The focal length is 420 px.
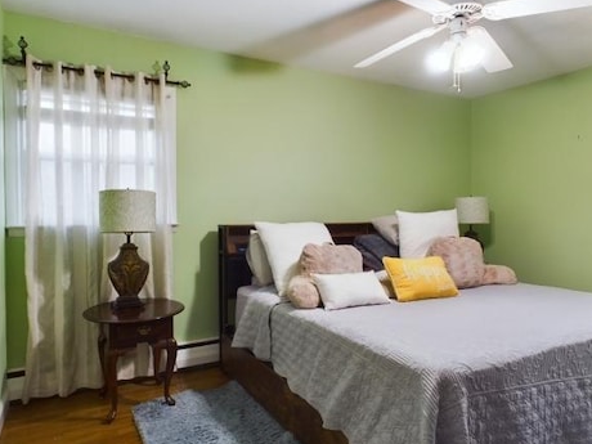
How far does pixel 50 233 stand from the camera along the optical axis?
8.98 ft

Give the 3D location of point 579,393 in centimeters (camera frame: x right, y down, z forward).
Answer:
(115, 69, 167)

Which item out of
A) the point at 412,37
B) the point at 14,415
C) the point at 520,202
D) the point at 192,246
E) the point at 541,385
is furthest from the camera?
the point at 520,202

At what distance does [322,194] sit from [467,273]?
138 centimetres

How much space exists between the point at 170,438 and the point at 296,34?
2.57 metres

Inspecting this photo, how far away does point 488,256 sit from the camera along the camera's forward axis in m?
4.33

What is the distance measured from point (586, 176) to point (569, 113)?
574mm

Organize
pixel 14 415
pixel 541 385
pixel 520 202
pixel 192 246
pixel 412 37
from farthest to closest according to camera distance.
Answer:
pixel 520 202 → pixel 192 246 → pixel 14 415 → pixel 412 37 → pixel 541 385

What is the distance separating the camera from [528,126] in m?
3.87

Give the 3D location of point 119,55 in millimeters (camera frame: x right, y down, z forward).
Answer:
(-1214, -1148, 2985)

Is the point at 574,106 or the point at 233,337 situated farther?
the point at 574,106

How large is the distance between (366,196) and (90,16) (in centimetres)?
254

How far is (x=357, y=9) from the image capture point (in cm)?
253

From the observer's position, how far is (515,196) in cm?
402

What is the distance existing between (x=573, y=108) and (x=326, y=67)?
2155 mm

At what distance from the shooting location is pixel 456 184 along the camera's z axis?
4.46 m

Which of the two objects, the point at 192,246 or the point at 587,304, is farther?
the point at 192,246

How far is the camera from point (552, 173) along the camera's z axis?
3.67 meters

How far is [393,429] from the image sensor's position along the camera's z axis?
1.48 m

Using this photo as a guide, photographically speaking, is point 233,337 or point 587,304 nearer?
point 587,304

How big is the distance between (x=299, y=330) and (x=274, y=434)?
0.55 metres

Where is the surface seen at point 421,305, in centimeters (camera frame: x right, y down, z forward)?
(73, 48, 243)

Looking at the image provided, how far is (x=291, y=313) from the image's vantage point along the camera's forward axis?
2348mm
